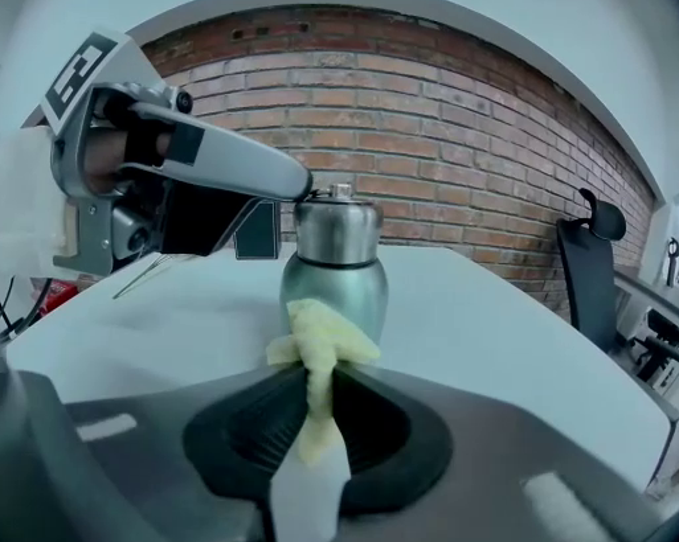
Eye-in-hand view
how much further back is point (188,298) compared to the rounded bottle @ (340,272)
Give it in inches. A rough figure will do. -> Seen from the camera, point (188,298) lies further off than the rounded bottle @ (340,272) by about 5 in.
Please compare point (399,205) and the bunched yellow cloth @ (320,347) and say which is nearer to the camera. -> Of point (399,205) and the bunched yellow cloth @ (320,347), the one in front from the camera's view is the bunched yellow cloth @ (320,347).
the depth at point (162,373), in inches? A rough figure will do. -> The distance from the camera to point (162,373) is 5 in.
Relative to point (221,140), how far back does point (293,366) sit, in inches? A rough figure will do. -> How much farther point (293,366) is than point (221,140) from the camera: 1 in.
